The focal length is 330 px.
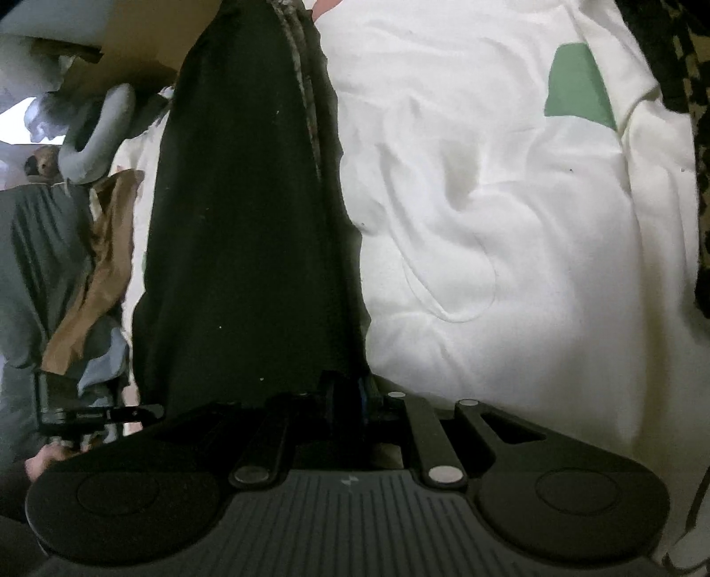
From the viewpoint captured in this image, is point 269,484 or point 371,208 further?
point 371,208

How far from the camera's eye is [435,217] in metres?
0.132

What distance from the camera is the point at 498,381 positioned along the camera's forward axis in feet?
0.365

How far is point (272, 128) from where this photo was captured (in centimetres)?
19.0

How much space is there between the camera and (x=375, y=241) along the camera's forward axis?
6.18 inches

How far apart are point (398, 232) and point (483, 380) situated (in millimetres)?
74

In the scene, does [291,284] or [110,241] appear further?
[110,241]

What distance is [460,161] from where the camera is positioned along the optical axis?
12.7 centimetres

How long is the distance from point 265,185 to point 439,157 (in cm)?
10.9

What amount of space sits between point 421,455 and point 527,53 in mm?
157

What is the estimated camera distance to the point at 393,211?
0.486 ft

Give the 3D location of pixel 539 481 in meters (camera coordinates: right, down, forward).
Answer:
(0.036, 0.035, 0.048)

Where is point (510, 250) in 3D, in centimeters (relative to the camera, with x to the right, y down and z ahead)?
(5.8, -1.8, 10.9)

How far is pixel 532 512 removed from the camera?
0.041 meters

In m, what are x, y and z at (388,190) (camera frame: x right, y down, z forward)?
(0.018, -0.052, 0.150)

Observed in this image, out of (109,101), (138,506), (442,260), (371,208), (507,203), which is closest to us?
(138,506)

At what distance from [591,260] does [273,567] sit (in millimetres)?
112

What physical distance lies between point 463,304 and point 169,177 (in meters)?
0.292

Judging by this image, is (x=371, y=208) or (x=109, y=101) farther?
(x=109, y=101)

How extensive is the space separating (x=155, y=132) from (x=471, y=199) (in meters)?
0.649

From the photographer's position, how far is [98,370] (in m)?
0.504

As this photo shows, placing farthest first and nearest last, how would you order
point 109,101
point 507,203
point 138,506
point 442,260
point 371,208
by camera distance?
point 109,101 → point 371,208 → point 442,260 → point 507,203 → point 138,506

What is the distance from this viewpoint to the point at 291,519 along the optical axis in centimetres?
4.4
